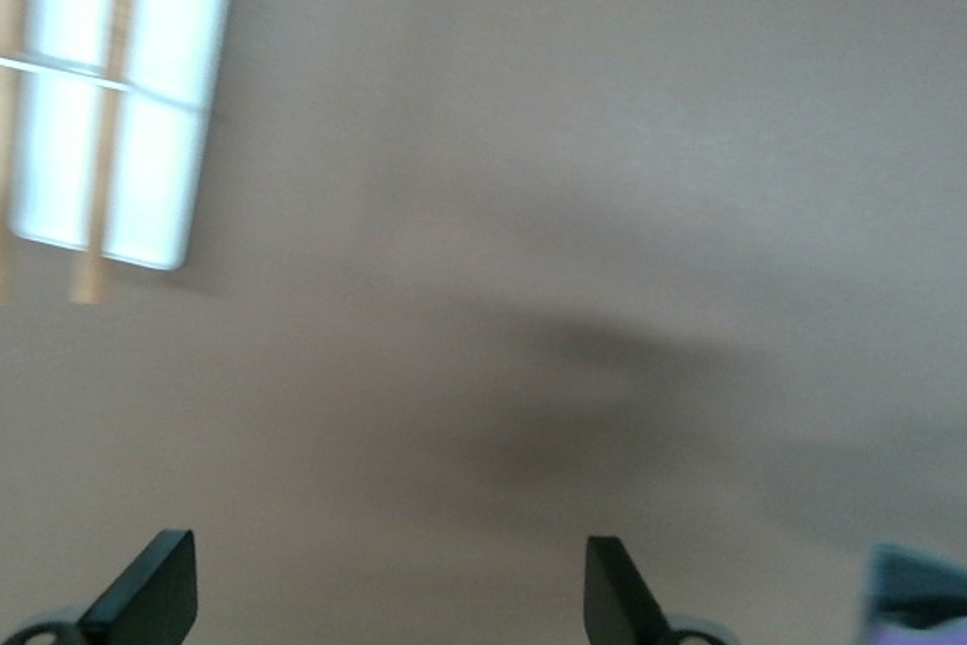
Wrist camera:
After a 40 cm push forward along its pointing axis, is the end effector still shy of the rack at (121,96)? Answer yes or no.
No
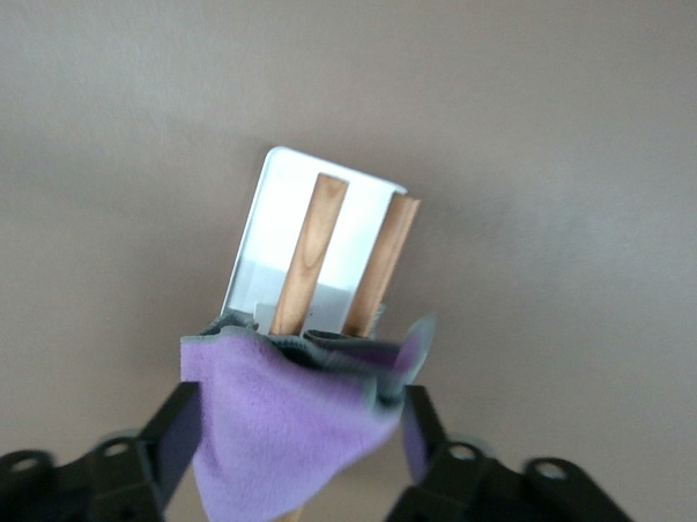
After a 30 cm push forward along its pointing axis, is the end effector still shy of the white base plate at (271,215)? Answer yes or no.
No
